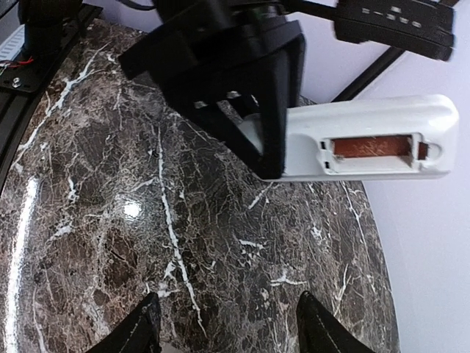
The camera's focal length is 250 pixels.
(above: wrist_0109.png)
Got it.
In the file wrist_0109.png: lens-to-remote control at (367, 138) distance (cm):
12.1
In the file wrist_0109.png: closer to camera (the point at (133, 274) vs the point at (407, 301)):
point at (133, 274)
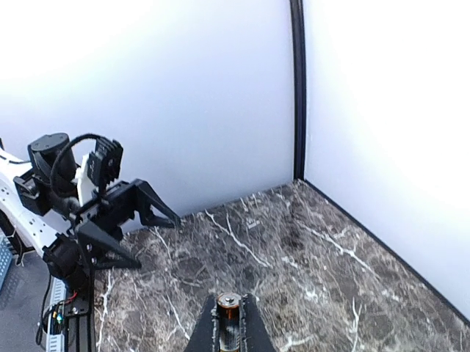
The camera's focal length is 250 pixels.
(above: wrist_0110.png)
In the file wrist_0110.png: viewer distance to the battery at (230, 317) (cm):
8.6
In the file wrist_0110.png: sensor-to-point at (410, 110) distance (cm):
42.4
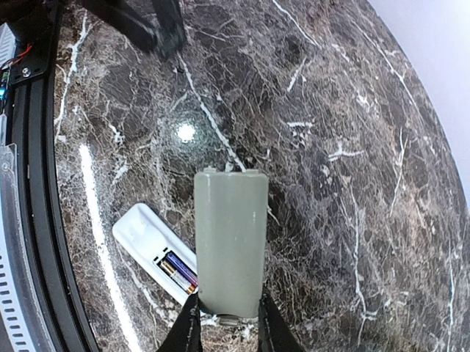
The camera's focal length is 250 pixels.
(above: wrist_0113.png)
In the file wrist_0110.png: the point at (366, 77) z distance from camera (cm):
51.0
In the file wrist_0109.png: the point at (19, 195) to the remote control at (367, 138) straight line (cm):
31.4
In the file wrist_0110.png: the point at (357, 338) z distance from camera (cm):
36.2
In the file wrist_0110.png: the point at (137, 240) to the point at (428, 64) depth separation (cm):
31.8
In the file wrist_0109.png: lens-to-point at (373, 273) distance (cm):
44.2
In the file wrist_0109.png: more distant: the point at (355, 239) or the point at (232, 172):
point at (355, 239)
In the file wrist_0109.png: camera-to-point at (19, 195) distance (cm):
20.6
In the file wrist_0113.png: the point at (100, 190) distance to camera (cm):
25.6
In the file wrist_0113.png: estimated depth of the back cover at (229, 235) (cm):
8.1
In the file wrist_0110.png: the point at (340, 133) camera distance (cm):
66.1
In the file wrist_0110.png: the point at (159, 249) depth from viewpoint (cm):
62.8
